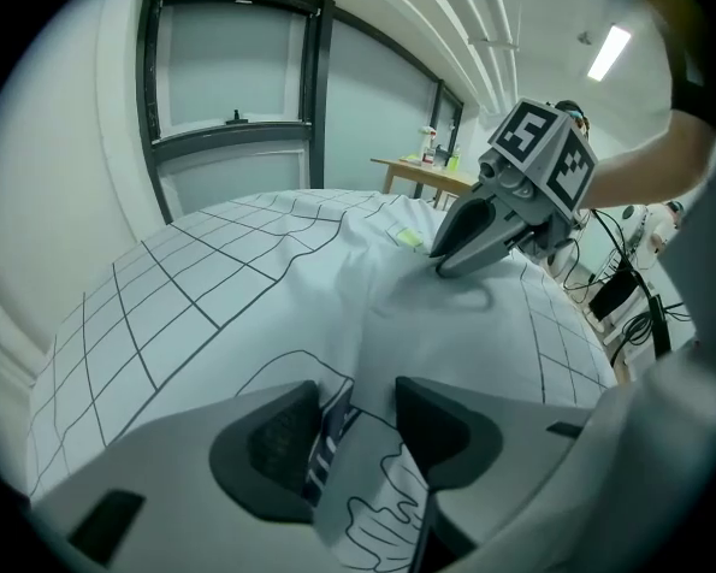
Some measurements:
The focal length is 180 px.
Q: distance between point (321, 319) and point (228, 179) (cm)?
109.8 centimeters

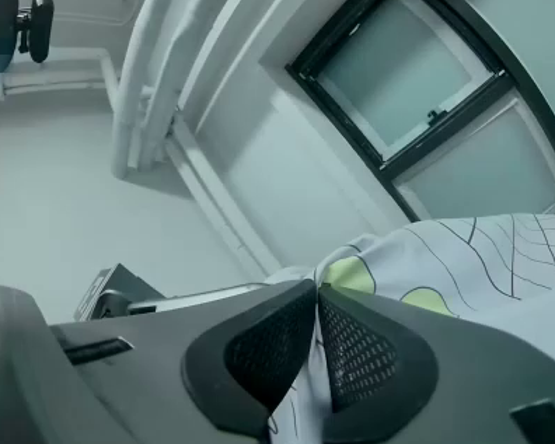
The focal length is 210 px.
Q: distance between point (178, 240) and point (177, 214) (cm)?
19.3 centimeters

